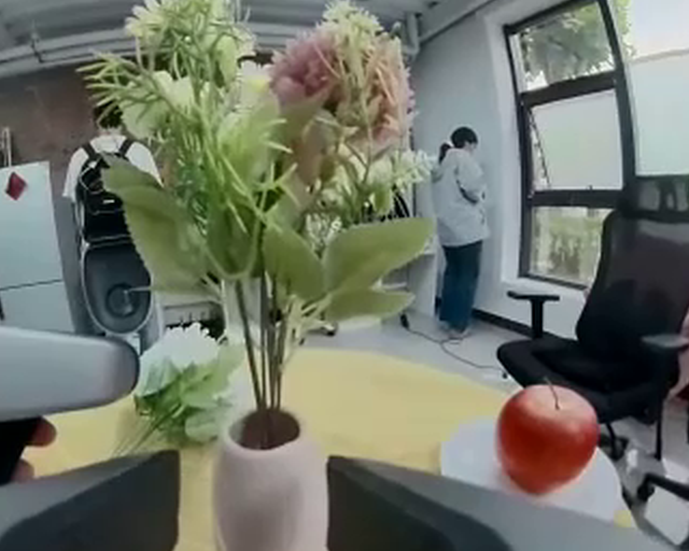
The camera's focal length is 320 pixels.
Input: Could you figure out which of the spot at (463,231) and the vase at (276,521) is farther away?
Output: The spot at (463,231), by depth.
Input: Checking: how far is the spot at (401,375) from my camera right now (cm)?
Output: Its depth is about 44.2 centimeters.
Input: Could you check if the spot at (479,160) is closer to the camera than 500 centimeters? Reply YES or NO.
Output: YES
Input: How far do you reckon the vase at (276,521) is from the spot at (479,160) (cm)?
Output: Looks like 308.3 centimeters.
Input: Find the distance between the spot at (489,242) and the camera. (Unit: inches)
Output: Estimated at 109.2 inches.
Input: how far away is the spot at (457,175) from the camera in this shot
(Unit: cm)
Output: It's about 234.8 centimeters away.
